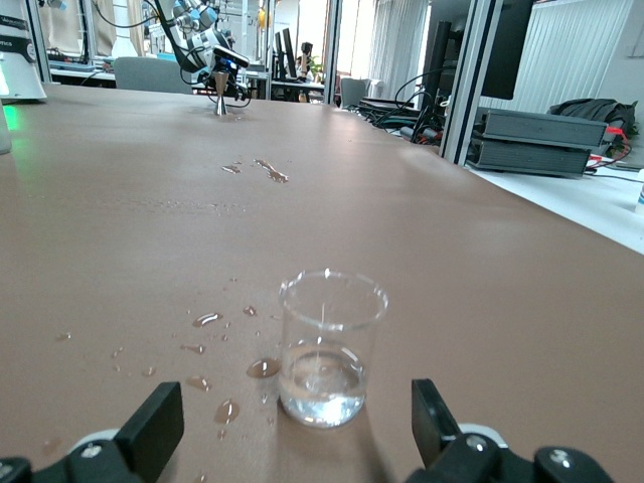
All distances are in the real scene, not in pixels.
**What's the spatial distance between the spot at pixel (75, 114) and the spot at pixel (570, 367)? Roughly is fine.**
Roughly 1.09m.

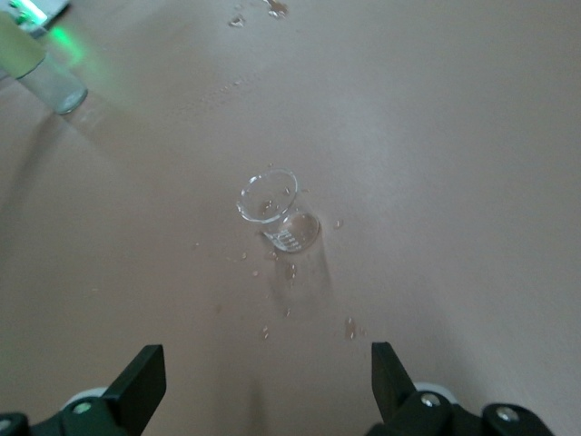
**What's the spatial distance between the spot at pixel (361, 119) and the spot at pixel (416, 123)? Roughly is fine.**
Roughly 0.05m.

